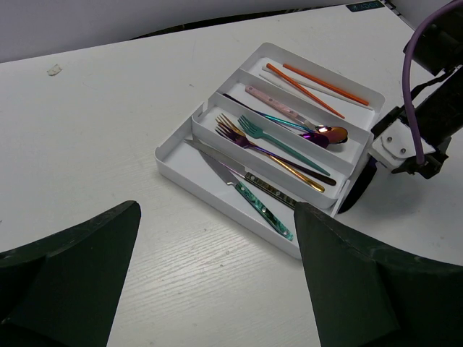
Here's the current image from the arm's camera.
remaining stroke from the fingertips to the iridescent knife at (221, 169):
0.217 metres
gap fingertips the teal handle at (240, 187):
0.293 metres
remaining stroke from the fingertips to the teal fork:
0.297 metres
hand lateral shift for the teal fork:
Right 0.051 metres
